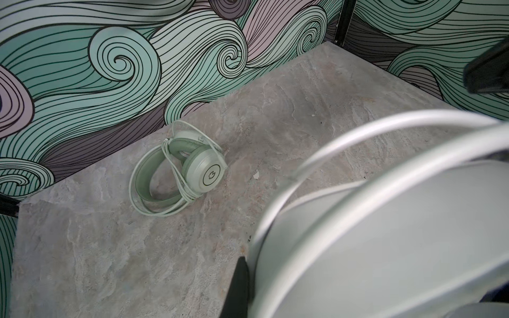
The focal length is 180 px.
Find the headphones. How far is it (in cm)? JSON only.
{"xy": [191, 147], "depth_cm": 39.0}
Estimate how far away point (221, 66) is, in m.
0.574
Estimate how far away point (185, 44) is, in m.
0.482
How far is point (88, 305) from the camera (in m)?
0.344
